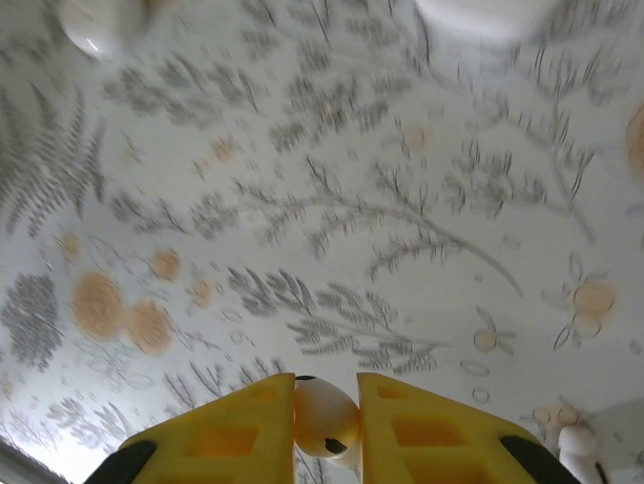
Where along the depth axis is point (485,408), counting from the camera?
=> Roughly 168mm from the viewpoint.
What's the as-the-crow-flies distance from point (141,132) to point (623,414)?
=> I get 259mm.
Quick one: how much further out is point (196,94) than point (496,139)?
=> Roughly 50mm farther from the camera.
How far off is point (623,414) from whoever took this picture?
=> 151mm, roughly.
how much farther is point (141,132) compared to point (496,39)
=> Point (141,132) sits 76mm further back.
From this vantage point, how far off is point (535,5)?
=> That's 137mm.
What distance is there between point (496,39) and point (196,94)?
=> approx 146mm
